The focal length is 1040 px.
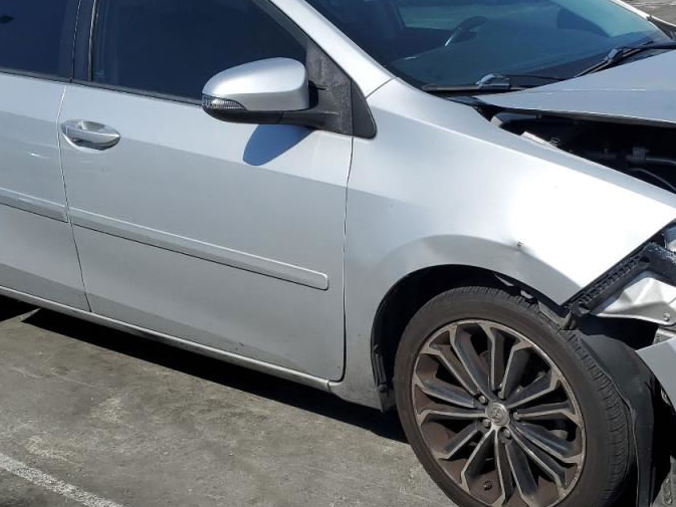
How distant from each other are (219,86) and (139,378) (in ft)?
5.63

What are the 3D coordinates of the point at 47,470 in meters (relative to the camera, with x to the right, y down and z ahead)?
(-0.98, 0.74, 3.64)

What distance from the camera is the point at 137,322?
151 inches

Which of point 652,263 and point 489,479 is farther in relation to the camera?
point 489,479

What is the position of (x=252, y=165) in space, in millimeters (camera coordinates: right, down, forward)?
(-258, -270, 3233)

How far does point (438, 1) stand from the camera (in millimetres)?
3649

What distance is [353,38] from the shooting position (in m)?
3.18

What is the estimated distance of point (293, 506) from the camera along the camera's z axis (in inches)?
128

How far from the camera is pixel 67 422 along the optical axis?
3.99 meters

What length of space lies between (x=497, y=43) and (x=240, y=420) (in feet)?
5.36

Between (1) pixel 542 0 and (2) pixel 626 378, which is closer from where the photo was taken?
(2) pixel 626 378

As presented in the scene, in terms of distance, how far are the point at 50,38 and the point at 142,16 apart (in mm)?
478

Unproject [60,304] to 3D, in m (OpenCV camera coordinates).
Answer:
(-1.07, 0.20, 4.16)

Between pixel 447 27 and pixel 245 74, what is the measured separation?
0.84 meters

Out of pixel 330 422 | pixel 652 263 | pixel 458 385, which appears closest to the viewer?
pixel 652 263

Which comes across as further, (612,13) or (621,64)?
(612,13)

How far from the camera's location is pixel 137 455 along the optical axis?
12.1 ft

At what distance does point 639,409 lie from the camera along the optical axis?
2.59 meters

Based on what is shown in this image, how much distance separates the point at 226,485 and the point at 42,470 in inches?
26.8

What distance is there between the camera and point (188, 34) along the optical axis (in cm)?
355

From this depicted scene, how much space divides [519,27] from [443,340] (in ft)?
4.20

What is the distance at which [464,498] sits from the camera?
9.93ft

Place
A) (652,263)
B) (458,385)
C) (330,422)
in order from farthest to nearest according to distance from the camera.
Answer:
(330,422), (458,385), (652,263)
